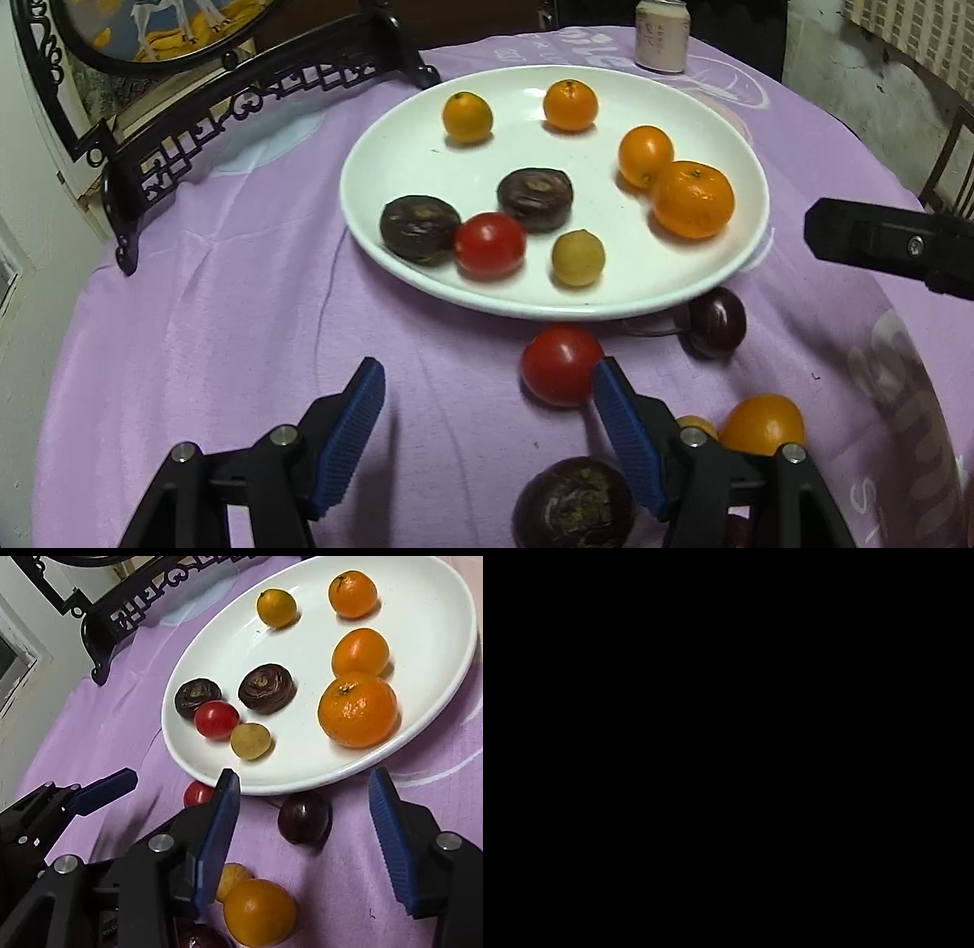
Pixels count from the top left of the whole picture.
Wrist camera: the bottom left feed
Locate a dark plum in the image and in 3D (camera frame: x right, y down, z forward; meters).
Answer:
(305, 817), at (0.032, 0.034, 0.173)

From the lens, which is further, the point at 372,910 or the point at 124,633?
the point at 124,633

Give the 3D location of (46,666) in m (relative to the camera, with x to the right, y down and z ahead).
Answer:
(-0.828, -0.303, 1.227)

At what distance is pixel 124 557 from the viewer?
425mm

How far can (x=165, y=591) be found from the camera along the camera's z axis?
0.49 metres

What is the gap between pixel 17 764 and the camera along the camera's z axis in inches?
45.14

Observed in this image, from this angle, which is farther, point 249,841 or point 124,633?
point 124,633

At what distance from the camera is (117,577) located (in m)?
1.40

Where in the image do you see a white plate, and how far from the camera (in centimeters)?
(429, 617), 21.0 centimeters

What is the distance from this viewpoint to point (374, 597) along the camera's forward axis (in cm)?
23.8

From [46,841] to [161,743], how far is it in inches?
6.04

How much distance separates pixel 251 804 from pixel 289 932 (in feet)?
0.30

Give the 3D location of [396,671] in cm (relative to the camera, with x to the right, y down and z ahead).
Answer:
(10.3, -5.3, 20.7)

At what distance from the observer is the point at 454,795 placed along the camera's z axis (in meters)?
0.15

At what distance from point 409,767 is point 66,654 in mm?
1444

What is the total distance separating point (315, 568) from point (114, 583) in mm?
1408

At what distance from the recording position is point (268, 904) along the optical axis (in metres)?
0.15

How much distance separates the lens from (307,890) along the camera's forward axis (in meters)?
0.17
